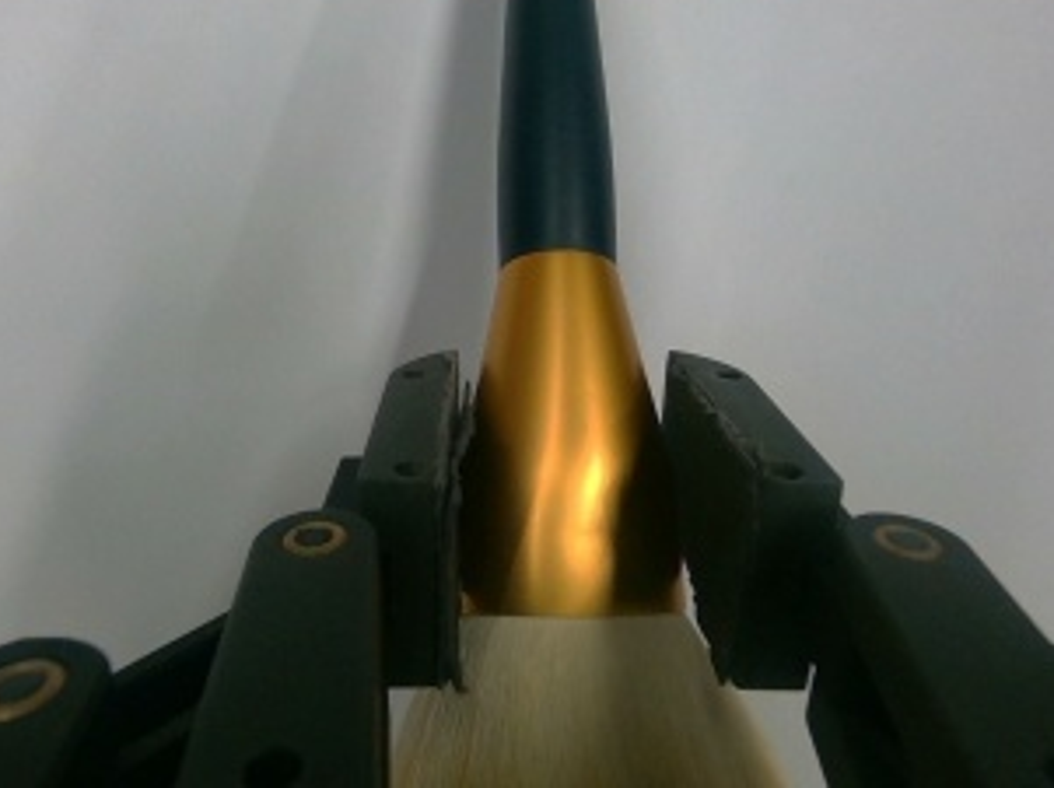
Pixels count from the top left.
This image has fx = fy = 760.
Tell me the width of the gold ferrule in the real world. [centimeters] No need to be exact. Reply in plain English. Best guess: 2 centimetres.
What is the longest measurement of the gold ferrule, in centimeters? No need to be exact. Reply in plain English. Probably 4 centimetres.
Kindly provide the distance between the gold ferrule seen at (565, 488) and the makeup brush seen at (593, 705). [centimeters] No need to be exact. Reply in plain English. Best guess: 2 centimetres.
